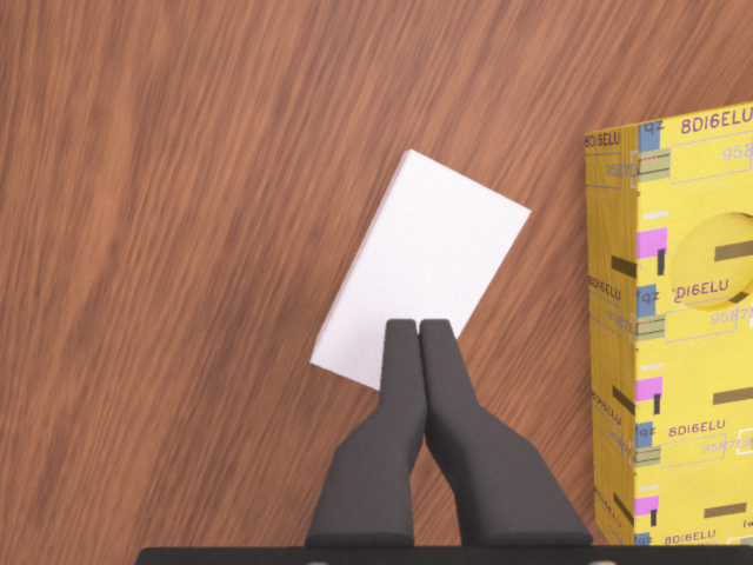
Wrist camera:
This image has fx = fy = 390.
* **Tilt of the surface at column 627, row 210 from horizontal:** 90°
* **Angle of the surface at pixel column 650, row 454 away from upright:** 90°
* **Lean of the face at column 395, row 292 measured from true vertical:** 90°
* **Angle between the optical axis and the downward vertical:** 17°
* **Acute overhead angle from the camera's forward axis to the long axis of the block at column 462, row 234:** 29°
